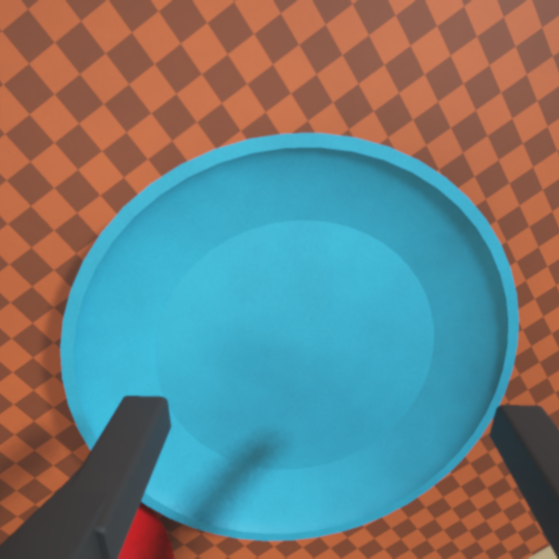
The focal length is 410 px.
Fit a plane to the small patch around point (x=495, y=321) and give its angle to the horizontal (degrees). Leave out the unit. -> 30
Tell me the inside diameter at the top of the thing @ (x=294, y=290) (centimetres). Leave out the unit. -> 14
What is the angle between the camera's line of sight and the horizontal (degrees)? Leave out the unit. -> 70
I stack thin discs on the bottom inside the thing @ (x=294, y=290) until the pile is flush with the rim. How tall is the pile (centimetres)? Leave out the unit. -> 1
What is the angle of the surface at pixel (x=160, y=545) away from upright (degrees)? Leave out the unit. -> 0
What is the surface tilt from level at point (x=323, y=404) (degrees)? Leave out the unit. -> 0
